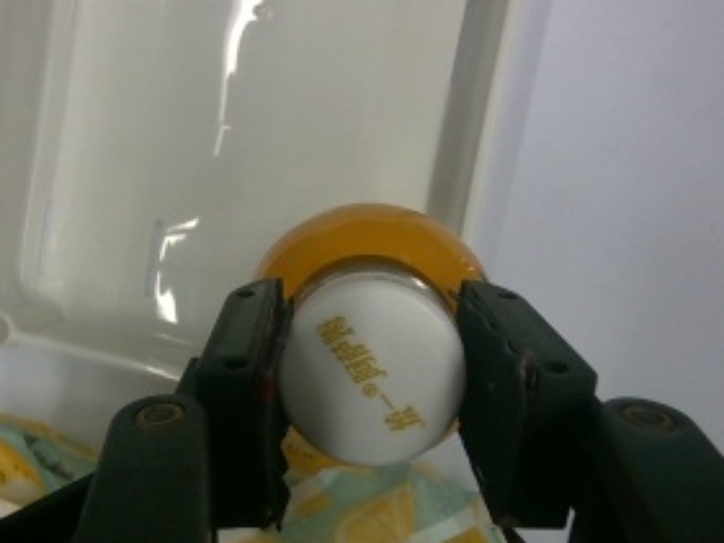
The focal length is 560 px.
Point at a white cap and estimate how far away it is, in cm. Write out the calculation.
Position in the image: (369, 369)
Opposite edges: (371, 271), (371, 464)
Size in the image = 464 - 271 = 193 px
Actual size ≈ 3.3 cm
Depth = focal length × actual size / size in the image = 560 × 3.3 / 193 = 9.6 cm
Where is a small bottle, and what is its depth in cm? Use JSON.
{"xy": [359, 420], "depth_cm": 9.5}
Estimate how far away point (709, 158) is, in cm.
23.0
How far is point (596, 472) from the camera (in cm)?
6.9
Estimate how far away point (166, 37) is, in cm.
25.0
